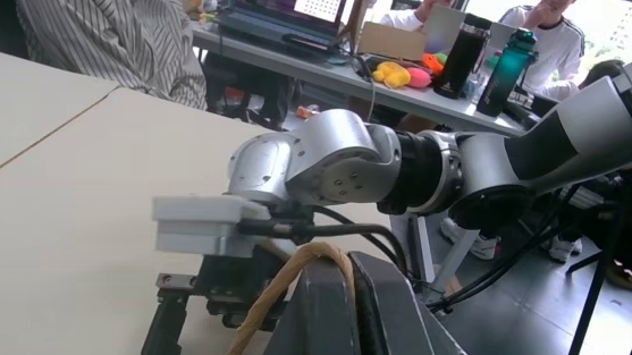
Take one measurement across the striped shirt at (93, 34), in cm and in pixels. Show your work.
True span: about 37.0 cm
Edge pixels: (25, 34), (191, 34)
Span in pixels = 191 - 25 = 166 px
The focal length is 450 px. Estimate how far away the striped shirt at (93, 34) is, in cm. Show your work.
Depth = focal length * true span / span in pixels = 450 * 37.0 / 166 = 100.3 cm
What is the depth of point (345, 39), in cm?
127.3
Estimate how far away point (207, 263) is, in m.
0.268
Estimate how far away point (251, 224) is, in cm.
24.8
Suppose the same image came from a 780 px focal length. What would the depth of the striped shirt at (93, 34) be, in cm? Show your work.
Depth = focal length * true span / span in pixels = 780 * 37.0 / 166 = 173.9 cm
